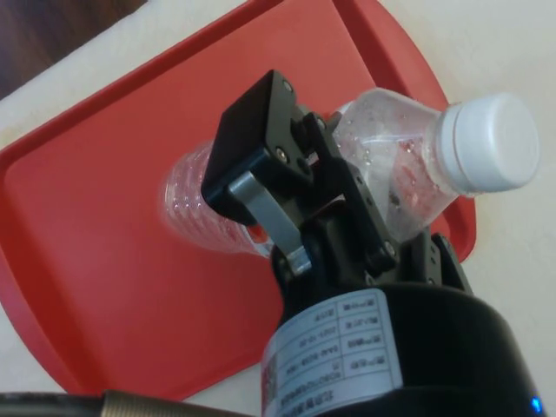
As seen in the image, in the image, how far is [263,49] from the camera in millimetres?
429

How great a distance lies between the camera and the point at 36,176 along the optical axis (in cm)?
45.9

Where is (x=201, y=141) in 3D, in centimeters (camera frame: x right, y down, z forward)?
(-6.5, -6.4, 44.0)

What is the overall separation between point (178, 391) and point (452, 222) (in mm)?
270

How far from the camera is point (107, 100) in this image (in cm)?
44.2

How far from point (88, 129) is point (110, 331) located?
17.6cm

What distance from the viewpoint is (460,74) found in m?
0.415

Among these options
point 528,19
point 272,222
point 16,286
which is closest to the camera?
point 272,222

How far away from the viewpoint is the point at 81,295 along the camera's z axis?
0.464 m

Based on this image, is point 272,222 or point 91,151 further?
point 91,151

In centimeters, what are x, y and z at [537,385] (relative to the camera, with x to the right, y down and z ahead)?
(20.8, 13.5, 43.0)

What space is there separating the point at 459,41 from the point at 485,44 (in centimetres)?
2.0

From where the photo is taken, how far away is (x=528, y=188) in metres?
0.417

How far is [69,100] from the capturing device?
1.486 ft

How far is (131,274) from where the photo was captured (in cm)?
45.8

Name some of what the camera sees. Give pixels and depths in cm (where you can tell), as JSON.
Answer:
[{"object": "bottle", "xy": [417, 166]}, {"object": "tray", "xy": [104, 182], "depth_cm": 45.3}]

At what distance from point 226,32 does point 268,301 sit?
22.4cm

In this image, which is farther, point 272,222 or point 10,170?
point 10,170
